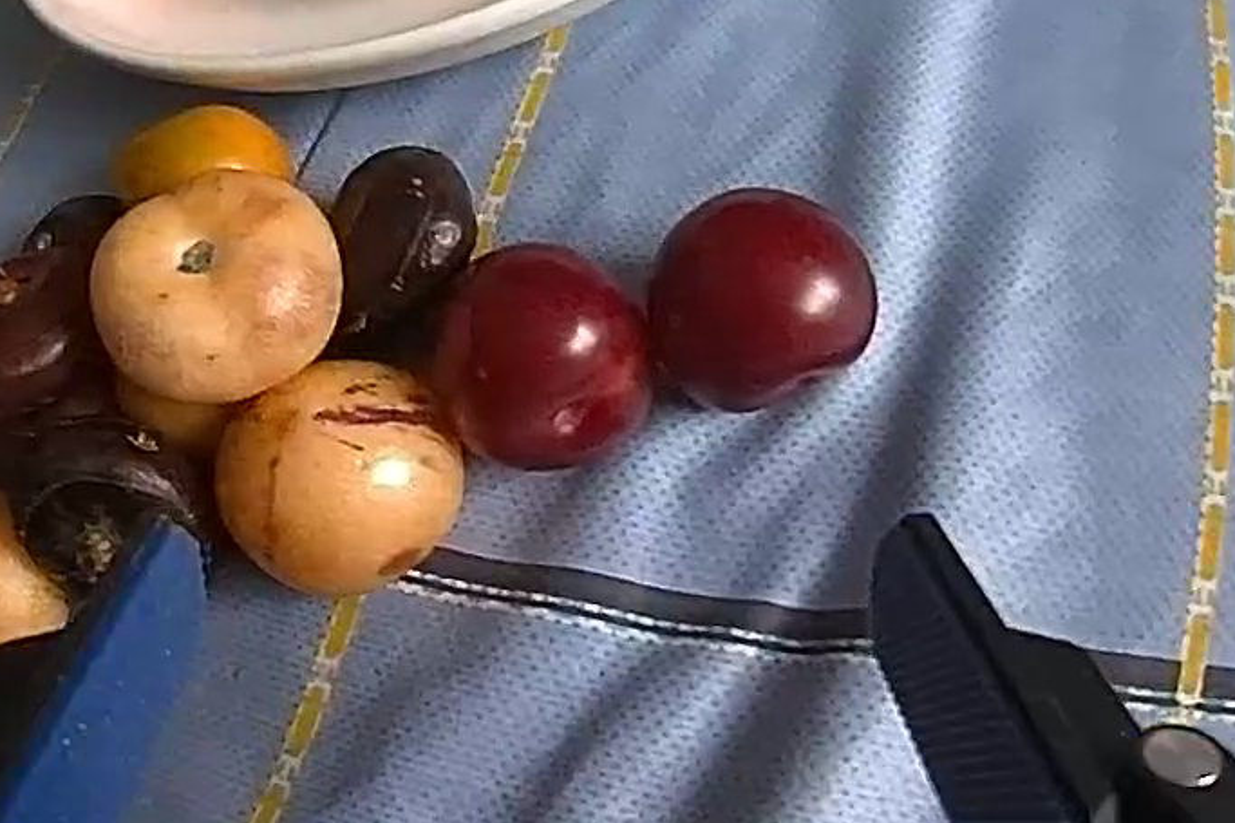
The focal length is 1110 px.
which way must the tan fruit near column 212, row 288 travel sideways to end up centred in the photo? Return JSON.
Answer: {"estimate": "right"}
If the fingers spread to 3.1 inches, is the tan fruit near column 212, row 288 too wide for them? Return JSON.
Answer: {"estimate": false}
